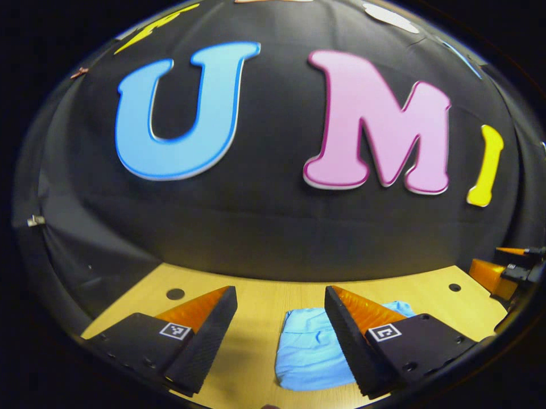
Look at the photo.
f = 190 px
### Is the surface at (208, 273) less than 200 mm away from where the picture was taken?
no

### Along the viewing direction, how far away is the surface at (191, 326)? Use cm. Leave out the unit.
7.2

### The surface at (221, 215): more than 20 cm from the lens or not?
yes

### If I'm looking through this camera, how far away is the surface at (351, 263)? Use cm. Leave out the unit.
38.3

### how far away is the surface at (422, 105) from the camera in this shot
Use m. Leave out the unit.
0.216

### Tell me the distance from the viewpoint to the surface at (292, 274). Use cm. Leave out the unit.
42.1

